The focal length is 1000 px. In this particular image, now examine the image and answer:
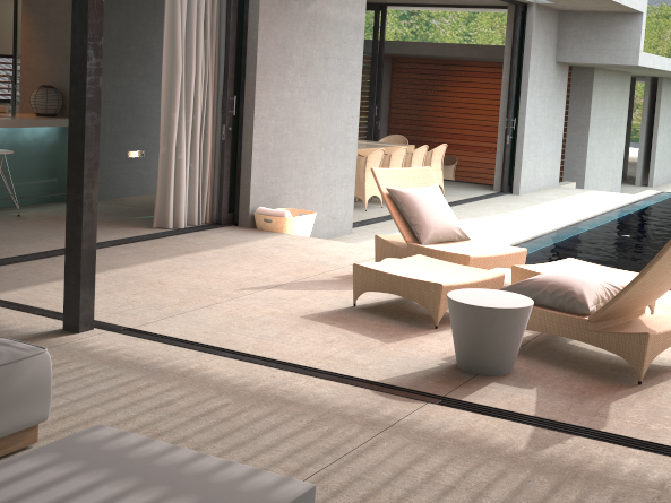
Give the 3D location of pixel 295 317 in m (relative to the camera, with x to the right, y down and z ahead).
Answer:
(-0.25, 0.42, 6.45)

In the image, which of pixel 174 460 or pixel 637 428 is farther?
pixel 637 428

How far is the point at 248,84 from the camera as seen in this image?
9724 millimetres

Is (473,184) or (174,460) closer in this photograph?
(174,460)

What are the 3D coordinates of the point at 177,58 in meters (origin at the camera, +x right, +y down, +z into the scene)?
(-1.46, -1.79, 9.18)

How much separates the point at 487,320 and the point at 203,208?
16.7ft

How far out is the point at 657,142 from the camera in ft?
87.9

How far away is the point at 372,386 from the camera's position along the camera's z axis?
504 cm

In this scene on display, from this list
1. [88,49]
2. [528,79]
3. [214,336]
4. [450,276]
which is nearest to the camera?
[88,49]

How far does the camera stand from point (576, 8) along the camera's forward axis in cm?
1711

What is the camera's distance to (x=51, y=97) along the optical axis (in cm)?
1066

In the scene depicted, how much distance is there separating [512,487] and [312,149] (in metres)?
7.26

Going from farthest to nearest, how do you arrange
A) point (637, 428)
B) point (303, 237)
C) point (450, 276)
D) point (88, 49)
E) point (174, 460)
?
1. point (303, 237)
2. point (450, 276)
3. point (88, 49)
4. point (637, 428)
5. point (174, 460)

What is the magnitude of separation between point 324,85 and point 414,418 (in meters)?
6.75

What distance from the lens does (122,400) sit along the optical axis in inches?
183

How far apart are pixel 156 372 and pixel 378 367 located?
118cm

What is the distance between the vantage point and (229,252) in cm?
855

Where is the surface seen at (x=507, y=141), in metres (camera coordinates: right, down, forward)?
(2.93, -1.87, 16.91)

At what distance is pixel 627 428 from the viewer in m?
4.69

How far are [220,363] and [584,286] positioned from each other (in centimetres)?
214

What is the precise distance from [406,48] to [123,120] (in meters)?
9.21

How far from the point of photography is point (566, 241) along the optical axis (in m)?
12.3

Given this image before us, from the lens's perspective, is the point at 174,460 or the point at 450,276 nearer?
the point at 174,460
